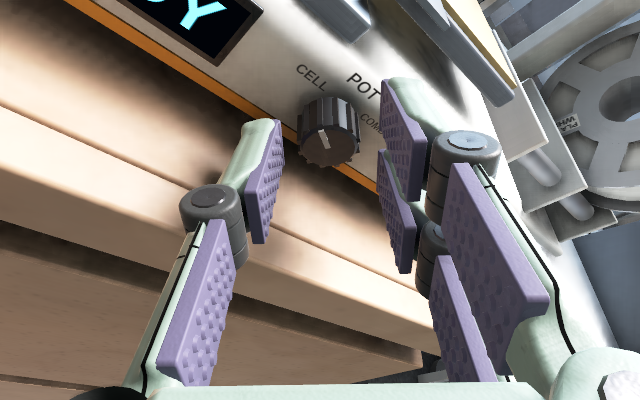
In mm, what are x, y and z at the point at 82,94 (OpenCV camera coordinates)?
(-74, -33, 123)

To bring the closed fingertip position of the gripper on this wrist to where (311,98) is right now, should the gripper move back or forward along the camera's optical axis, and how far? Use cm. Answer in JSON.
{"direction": "forward", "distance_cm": 2.1}

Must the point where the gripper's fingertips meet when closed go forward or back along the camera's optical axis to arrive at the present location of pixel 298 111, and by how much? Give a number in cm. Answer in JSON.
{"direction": "forward", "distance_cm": 2.6}

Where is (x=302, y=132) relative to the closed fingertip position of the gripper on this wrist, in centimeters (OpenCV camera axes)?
(-1.0, -1.3, 1.6)

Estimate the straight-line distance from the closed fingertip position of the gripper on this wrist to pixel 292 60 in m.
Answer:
0.040

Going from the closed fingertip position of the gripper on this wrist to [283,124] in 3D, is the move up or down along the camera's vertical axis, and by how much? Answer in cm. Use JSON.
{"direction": "up", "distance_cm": 1.9}

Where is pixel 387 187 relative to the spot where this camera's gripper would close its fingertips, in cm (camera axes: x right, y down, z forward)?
(1.9, 0.8, 0.1)

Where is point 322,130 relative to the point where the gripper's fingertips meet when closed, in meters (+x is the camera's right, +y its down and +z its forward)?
(-0.003, -0.013, 0.010)

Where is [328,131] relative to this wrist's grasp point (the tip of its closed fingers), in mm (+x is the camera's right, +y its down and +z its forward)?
(-1, -13, 10)

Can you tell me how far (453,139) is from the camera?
89 millimetres

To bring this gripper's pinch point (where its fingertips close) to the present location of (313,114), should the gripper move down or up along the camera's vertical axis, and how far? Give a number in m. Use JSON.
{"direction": "up", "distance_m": 0.020}

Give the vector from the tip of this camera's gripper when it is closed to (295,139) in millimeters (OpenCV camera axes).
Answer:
(-14, -14, 37)

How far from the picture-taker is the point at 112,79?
13.3cm

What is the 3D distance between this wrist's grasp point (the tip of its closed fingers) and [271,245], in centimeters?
4.2

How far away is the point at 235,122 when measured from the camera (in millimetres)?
167

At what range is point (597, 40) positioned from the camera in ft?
1.503

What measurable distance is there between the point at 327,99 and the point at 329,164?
0.97 inches

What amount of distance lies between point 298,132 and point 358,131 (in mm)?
22

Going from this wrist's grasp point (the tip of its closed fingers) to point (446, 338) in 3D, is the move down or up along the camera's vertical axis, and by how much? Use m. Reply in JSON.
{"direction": "down", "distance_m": 0.043}

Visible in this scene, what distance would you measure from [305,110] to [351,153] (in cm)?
2.4
